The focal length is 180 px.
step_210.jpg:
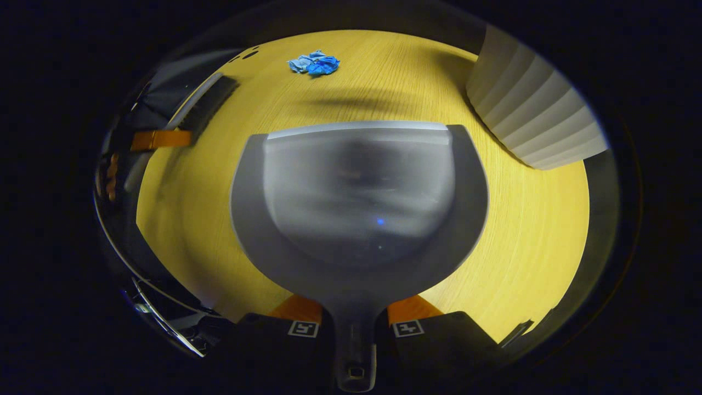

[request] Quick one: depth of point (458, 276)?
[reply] Somewhere near 0.132 m.
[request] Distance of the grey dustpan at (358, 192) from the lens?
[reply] It's 0.158 m away.
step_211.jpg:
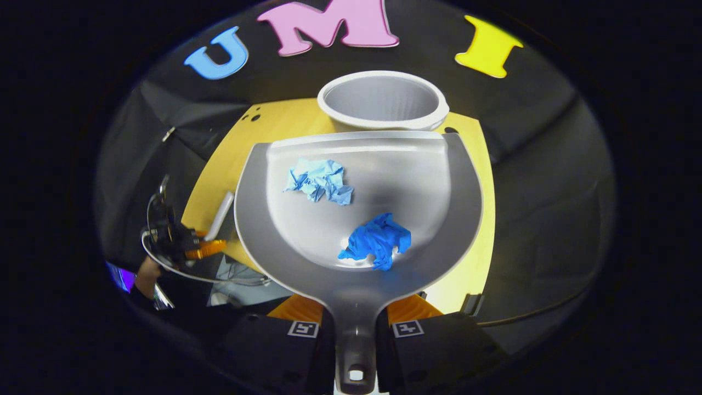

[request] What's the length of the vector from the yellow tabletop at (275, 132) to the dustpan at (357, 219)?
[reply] approx 0.638 m
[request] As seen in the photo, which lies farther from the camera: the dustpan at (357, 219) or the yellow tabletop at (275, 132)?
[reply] That would be the yellow tabletop.
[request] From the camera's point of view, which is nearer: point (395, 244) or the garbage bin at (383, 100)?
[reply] It's point (395, 244).
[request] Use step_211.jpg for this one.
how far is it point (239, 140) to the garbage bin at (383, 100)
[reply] Roughly 0.650 m.
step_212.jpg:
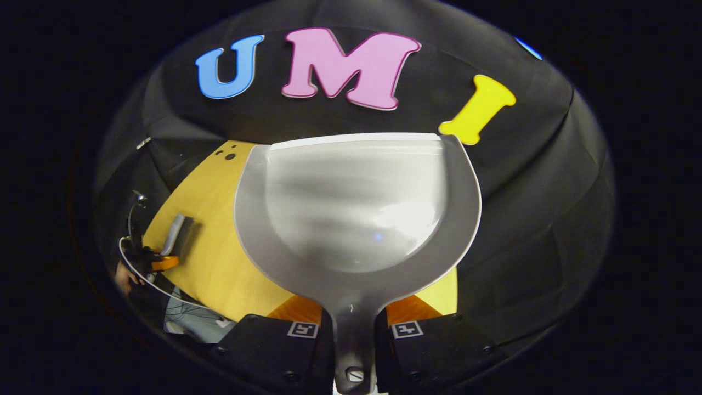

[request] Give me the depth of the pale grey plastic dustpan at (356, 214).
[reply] That's 0.157 m.
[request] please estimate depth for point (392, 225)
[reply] About 0.150 m.
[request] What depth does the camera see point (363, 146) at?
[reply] Point (363, 146) sits about 0.162 m away.
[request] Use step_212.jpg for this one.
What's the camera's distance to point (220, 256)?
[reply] Roughly 0.379 m from the viewpoint.
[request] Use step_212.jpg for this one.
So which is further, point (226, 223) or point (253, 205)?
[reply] The more distant is point (226, 223).
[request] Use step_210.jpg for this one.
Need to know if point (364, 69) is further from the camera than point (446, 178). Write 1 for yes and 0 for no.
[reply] 1
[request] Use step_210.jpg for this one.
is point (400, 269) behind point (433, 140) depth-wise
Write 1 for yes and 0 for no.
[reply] 0
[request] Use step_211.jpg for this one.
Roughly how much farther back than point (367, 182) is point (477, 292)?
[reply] Point (477, 292) is 0.130 m farther back.
